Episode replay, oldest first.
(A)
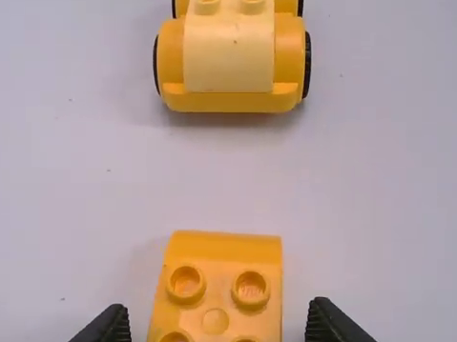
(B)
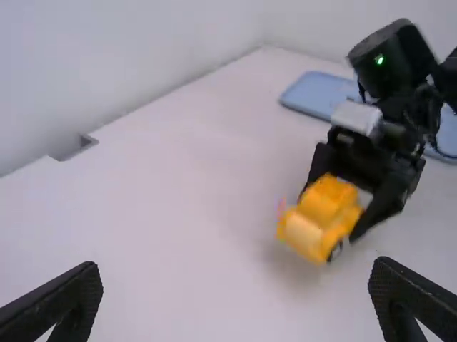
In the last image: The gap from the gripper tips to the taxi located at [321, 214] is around 18cm.
